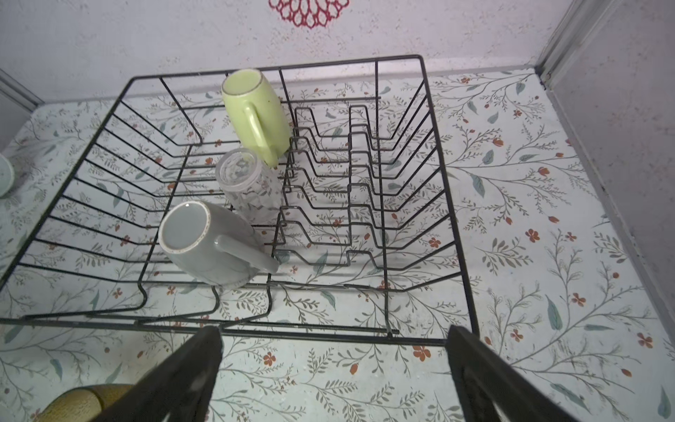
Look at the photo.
hand-frame displacement to the lime-green mug (meters; count left and down and forward as positive): (0.112, -0.065, 0.272)
remaining stroke from the fingertips to the rack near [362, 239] (meters): 0.223
required lateral move for the rack: right
